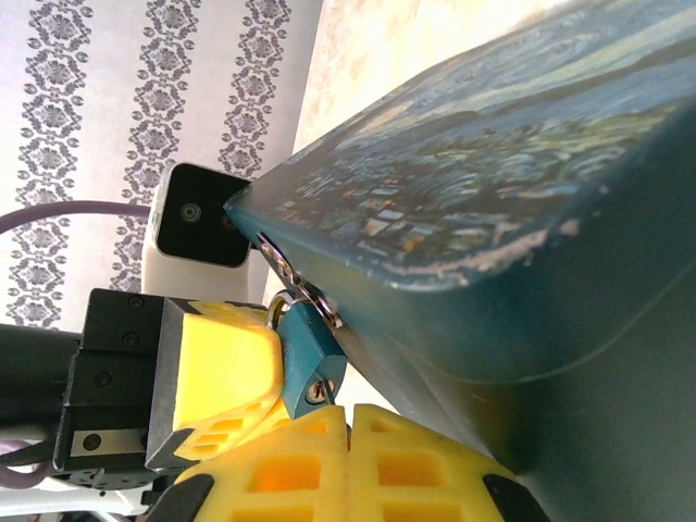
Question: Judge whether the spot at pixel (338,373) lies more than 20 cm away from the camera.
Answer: no

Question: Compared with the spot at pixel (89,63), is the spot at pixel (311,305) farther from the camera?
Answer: no

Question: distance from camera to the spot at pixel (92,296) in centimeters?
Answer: 16.5 cm

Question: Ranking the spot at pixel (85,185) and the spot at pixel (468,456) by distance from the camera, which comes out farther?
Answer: the spot at pixel (85,185)

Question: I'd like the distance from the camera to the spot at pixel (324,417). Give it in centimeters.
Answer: 8.4 cm

